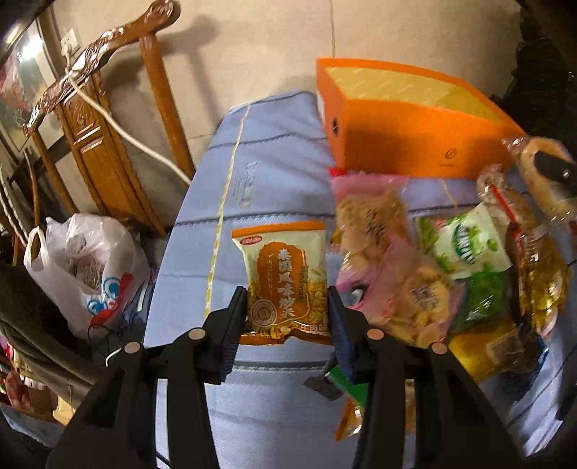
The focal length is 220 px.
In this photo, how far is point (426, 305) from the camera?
0.148m

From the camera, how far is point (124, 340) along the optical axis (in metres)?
0.402

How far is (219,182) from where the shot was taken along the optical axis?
11.85 inches

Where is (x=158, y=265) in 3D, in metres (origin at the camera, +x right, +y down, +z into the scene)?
(-0.346, 0.073, 0.534)

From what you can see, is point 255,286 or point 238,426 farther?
point 238,426

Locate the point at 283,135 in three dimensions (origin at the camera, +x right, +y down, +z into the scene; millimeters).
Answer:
(-3, -172, 343)

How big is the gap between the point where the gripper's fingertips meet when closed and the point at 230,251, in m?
0.125

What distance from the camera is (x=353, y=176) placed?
0.682 ft

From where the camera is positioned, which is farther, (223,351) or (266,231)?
(266,231)

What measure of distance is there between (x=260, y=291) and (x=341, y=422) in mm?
131

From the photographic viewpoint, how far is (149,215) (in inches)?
20.01

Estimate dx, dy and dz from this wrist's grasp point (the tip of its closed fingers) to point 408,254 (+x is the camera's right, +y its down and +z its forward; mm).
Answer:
(99, -22, 29)

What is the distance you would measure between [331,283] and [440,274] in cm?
10.4

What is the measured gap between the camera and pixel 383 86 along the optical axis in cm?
32.8

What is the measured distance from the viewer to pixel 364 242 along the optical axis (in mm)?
190

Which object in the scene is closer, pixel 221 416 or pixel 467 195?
pixel 221 416

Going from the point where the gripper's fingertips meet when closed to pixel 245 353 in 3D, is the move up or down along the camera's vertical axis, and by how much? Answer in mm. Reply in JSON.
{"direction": "down", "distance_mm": 69}

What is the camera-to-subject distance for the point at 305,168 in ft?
0.965

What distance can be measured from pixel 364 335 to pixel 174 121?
42.3 centimetres

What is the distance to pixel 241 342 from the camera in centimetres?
9.9

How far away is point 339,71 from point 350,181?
0.884 ft

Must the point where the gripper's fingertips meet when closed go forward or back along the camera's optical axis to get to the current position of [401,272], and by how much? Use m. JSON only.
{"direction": "forward", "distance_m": 0.025}

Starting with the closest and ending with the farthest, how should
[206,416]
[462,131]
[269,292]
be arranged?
[206,416], [269,292], [462,131]

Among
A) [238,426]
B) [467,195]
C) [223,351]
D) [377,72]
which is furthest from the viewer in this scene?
[377,72]

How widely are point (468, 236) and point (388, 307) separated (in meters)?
0.136

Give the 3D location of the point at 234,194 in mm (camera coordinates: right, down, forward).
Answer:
(-66, -57, 283)
